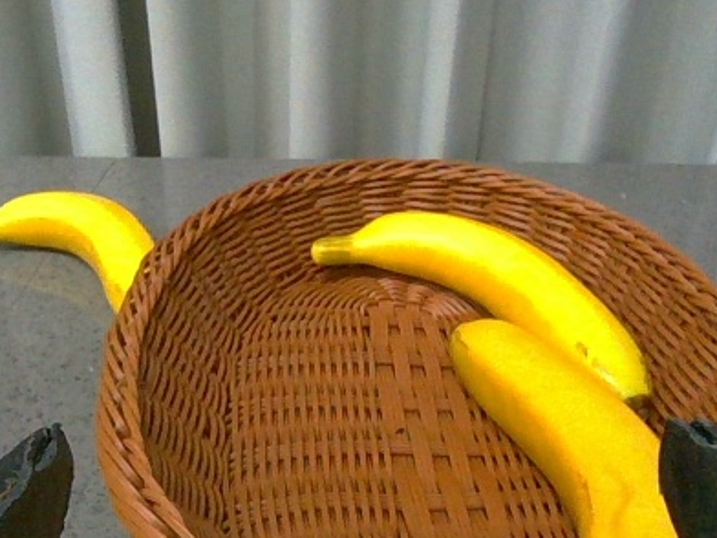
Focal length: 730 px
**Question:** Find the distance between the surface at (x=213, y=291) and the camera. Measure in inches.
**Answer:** about 14.4in

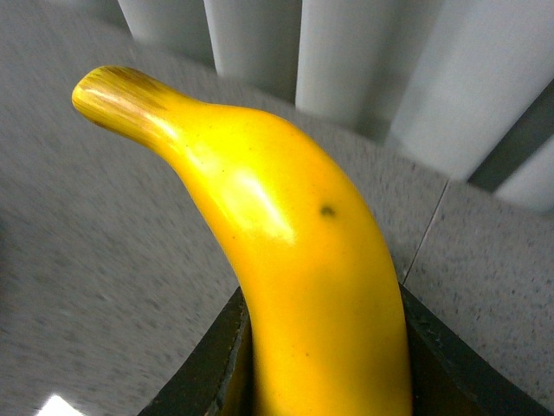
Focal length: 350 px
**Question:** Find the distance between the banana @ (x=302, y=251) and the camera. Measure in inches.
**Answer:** about 2.7in

